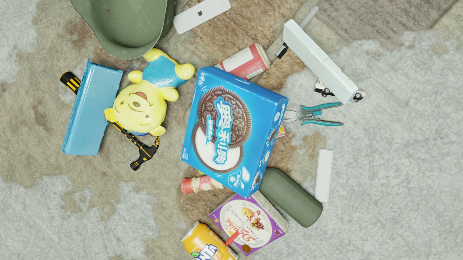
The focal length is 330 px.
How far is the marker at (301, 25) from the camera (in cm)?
76.5
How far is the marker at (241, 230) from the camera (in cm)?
79.5
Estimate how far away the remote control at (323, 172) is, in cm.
80.1
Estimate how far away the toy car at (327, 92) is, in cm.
75.7
